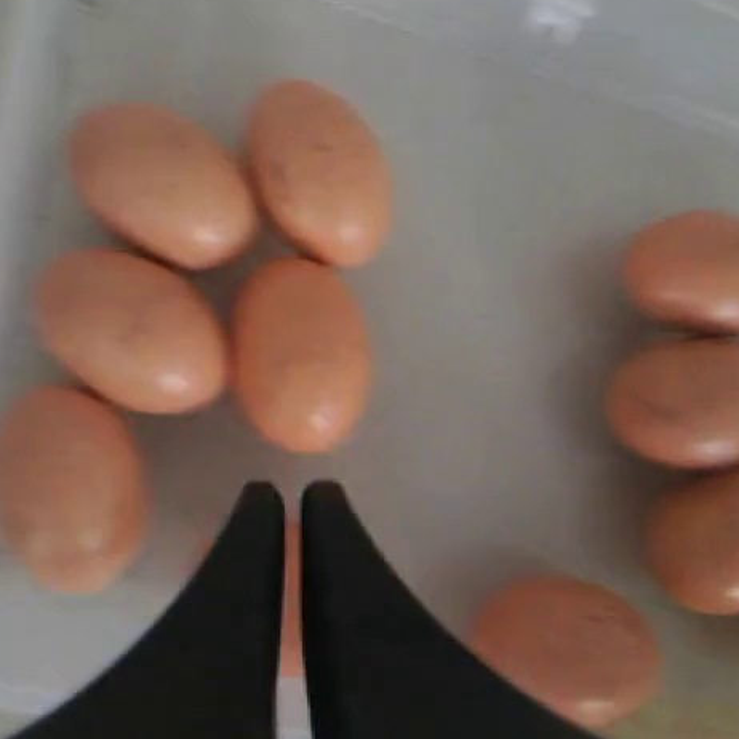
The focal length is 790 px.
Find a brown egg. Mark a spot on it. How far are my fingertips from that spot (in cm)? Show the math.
Where the fingertips would meet: at (301, 535), depth ~ 12.0 cm
Brown egg: at (319, 168), depth ~ 22.1 cm
Ahead = object depth - fingertip depth = 22.1 - 12.0 = 10.1 cm
Right of the fingertips ~ 0.5 cm
Down from the fingertips ~ -7.6 cm
Straight-line distance = sqrt(ahead**2 + right**2 + down**2) = sqrt(10.1**2 + 0.5**2 + (-7.6)**2) = 12.6 cm
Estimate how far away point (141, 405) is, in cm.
22.4
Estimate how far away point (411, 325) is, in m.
0.28
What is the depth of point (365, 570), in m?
0.09
